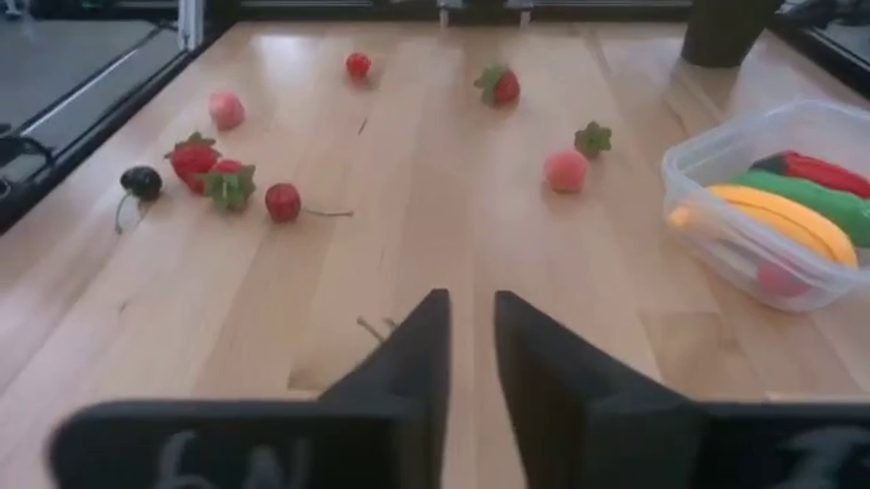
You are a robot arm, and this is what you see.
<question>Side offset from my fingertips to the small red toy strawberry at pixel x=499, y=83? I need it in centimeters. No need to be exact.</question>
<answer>right: 5 centimeters</answer>
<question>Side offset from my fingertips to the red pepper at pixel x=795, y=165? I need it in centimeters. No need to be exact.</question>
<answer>right: 24 centimeters</answer>
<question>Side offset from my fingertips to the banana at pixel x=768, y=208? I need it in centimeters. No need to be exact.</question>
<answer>right: 19 centimeters</answer>
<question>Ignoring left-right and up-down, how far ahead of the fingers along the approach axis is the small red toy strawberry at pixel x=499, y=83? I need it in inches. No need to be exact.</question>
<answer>14 inches</answer>
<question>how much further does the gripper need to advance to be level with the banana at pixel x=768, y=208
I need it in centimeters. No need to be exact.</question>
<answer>15 centimeters</answer>
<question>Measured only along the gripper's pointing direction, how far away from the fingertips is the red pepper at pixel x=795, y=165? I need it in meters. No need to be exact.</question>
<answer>0.20 meters</answer>
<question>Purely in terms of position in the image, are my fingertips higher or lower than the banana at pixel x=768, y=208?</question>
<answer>lower</answer>
